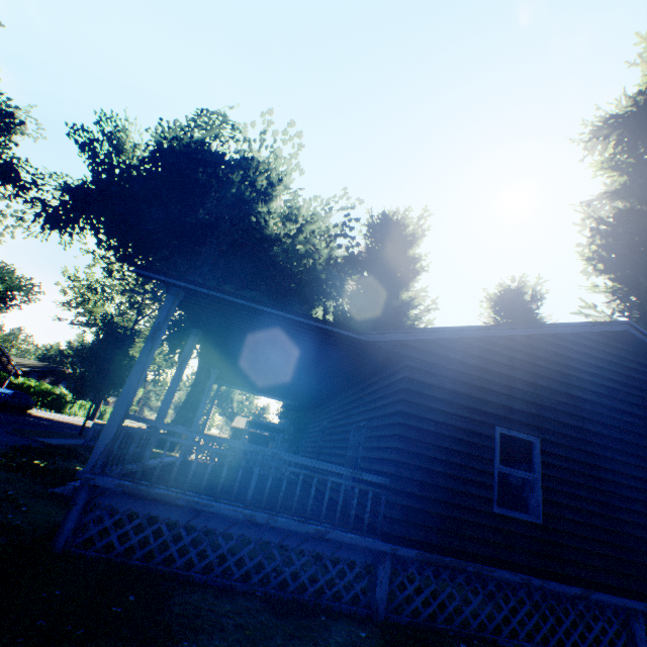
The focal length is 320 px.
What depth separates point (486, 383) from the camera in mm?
7020

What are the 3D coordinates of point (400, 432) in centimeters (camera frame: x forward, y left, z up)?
(627, -150, -211)

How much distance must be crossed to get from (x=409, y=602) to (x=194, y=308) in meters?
7.43

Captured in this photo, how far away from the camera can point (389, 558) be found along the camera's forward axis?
548 cm

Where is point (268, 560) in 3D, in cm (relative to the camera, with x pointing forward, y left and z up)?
(666, 113, -488)

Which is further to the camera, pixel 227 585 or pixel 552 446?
pixel 552 446

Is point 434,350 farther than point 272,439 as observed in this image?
No

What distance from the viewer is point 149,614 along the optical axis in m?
3.71

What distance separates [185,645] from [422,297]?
22.1 metres

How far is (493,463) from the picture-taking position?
6.43m

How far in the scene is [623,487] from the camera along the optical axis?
6820 mm

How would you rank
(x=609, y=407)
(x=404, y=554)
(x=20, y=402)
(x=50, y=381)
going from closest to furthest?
(x=404, y=554), (x=609, y=407), (x=20, y=402), (x=50, y=381)

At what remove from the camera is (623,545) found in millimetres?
6387

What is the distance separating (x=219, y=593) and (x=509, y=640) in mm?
4926

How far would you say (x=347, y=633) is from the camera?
14.8ft

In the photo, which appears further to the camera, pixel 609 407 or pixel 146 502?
pixel 609 407

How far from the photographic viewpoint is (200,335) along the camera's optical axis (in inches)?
345

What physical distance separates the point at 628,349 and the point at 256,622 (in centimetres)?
998

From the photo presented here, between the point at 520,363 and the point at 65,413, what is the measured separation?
52.7 meters

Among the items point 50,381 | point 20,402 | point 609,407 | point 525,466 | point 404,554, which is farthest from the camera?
point 50,381

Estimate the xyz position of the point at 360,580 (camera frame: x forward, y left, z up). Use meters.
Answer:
(6.85, -0.78, -5.45)

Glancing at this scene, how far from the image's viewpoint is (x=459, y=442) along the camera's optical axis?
6441mm

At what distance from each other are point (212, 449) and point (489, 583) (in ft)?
17.9
